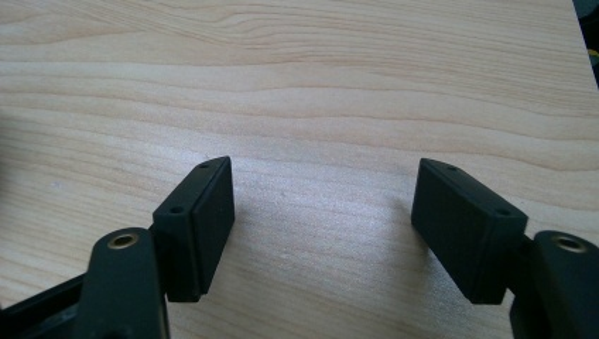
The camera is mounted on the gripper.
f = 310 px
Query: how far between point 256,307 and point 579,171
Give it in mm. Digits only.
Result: 133
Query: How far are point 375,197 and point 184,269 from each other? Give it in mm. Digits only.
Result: 71
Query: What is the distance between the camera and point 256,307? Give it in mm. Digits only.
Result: 94
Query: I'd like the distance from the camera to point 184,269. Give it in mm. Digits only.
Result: 67
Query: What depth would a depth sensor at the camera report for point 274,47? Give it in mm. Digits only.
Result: 150
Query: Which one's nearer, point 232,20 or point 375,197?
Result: point 375,197
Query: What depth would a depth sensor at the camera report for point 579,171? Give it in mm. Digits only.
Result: 120
